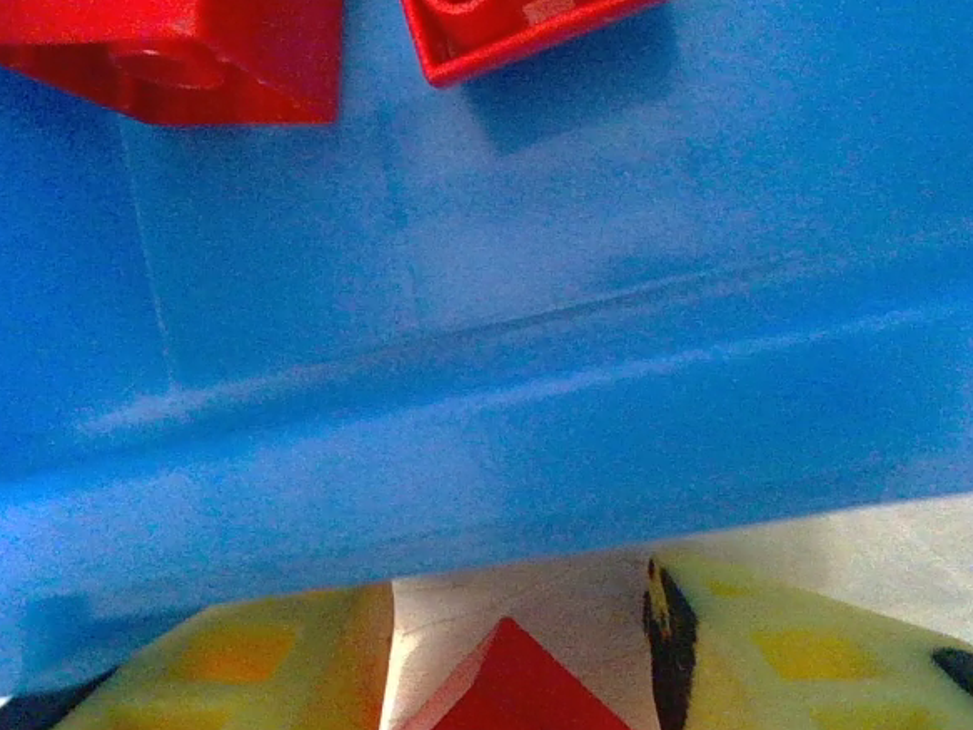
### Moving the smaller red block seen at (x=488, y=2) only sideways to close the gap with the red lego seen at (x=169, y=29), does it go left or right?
left

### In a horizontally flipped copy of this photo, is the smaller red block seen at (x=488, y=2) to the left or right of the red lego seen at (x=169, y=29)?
left

